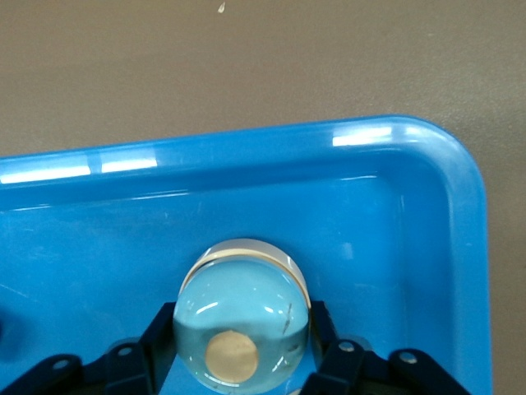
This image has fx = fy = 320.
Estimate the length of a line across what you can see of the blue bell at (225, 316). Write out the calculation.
Real span ≈ 5.6 cm
Edges: (173, 316), (309, 316)
Apparent span = 309 - 173 = 136 px
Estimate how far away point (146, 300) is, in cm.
16.8
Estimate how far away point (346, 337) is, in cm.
16.0
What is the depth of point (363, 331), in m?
0.16
